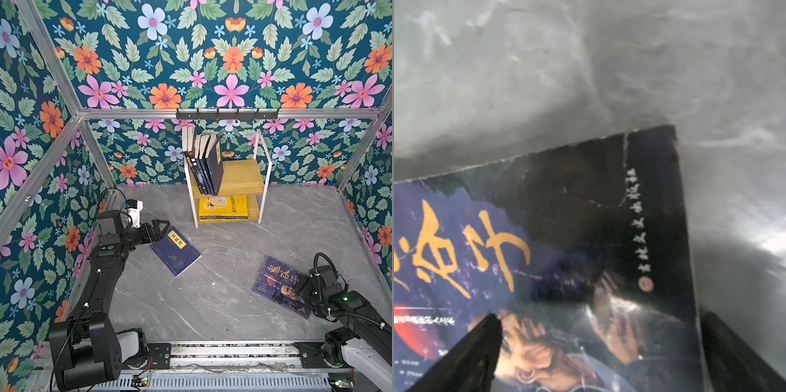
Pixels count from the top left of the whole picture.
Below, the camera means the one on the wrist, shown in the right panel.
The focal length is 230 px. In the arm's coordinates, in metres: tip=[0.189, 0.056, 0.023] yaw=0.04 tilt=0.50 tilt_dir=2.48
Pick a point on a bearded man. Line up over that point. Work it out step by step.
Bearded man: at (533, 353)
Going straight down, the gripper lands at: (595, 324)
Error right in the picture ≈ -0.030 m
Error up in the picture ≈ -0.019 m
Picture right, in the arm's axes = (cos(yaw), sin(yaw)) = (cos(0.04), sin(0.04)) = (0.999, 0.040)
Picture up, in the arm's axes = (-sin(yaw), cos(yaw)) = (-0.040, 0.999)
Move = error right * picture right + error up * picture up = -0.030 * (0.999, 0.040) + (-0.019) * (-0.040, 0.999) = (-0.029, -0.020) m
Goal = tip + move = (0.189, 0.056) + (-0.029, -0.020) = (0.160, 0.036) m
Distance to move = sqrt((-0.029)^2 + (-0.020)^2) = 0.035 m
Lined up before the move (within 0.02 m)? 0.035 >= 0.02, so no
